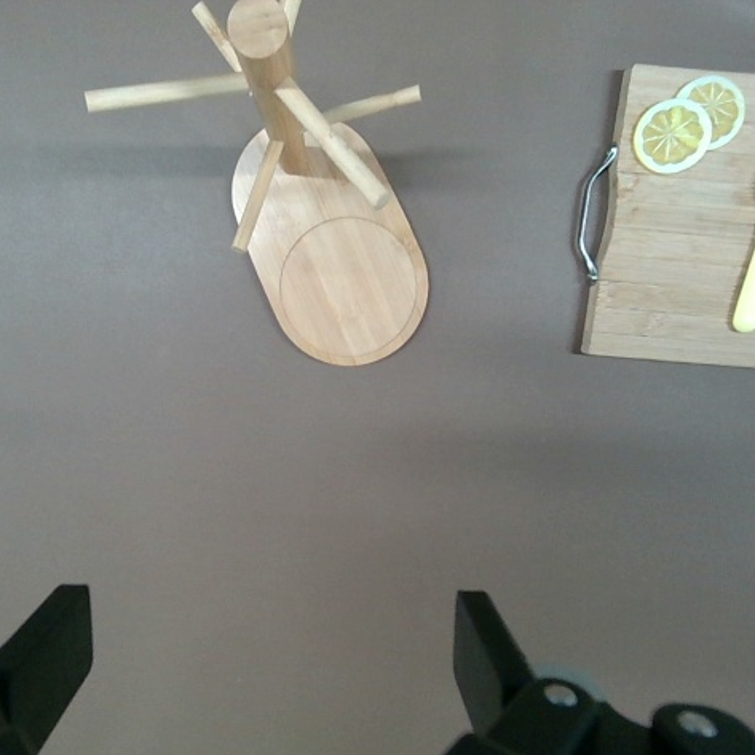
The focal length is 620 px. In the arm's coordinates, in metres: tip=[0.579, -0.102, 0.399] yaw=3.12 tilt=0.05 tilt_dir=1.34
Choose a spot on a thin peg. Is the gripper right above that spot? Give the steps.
Thin peg: at (273, 150)
Spot straight below the gripper: (306, 397)
Error right in the picture ≈ -0.014 m
Error up in the picture ≈ 0.181 m
Picture right, in the arm's axes = (cos(yaw), sin(yaw)) = (cos(3.12), sin(3.12)) = (-1.000, 0.022)
Picture up, in the arm's axes = (-sin(yaw), cos(yaw)) = (-0.022, -1.000)
Move = error right × picture right + error up × picture up = -0.014 × (-1.000, 0.022) + 0.181 × (-0.022, -1.000) = (0.010, -0.181) m
Goal = tip + move = (0.579, -0.102) + (0.010, -0.181) = (0.589, -0.283) m
Length of the move = √(0.010² + (-0.181)²) = 0.181 m
Lined up (within 0.02 m)? 0.181 ≥ 0.02, so no
